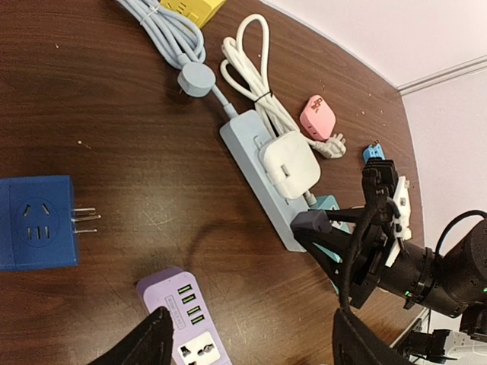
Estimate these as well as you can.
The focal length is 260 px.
With two side-by-side cameras at this spot, which would have the smaller pixel offset between views: the blue plug block near column 38, row 237 or the purple power strip?
[A] the blue plug block [B] the purple power strip
[B]
Gripper yanks the purple power strip sideways, camera view: which way does it go, left or right?
[A] left [B] right
[B]
Is the blue plug block near column 38, row 237 closer to the left or right edge of the photo?
[A] left [B] right
[A]
Consider two statements: the purple power strip is to the right of the blue plug block near column 38, row 237, and the purple power strip is to the left of the blue plug block near column 38, row 237. Which statement holds, the second claim or the first claim?
[A] the first claim [B] the second claim
[A]
In a depth visualization where nearer surfaces are drawn brighter, which would appear darker, the purple power strip or the blue plug block near column 38, row 237?
[A] the purple power strip [B] the blue plug block
[A]
